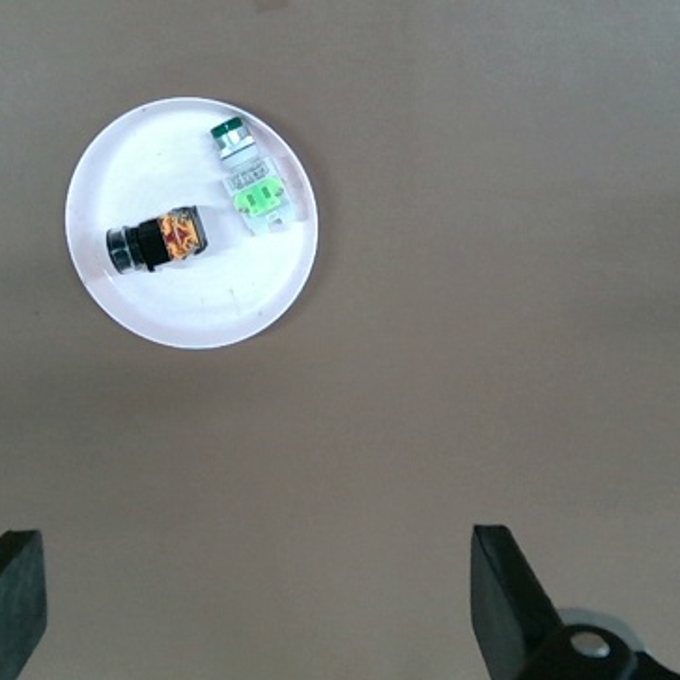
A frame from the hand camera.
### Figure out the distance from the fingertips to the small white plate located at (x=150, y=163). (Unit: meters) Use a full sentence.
Measured from the fingertips, the small white plate located at (x=150, y=163) is 0.409 meters away.

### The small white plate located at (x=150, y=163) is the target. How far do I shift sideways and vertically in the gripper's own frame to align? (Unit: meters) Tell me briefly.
Move 0.107 meters to the left and 0.108 meters up.

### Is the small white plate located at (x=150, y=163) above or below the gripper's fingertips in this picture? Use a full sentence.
In the picture, the small white plate located at (x=150, y=163) is above the gripper's fingertips.

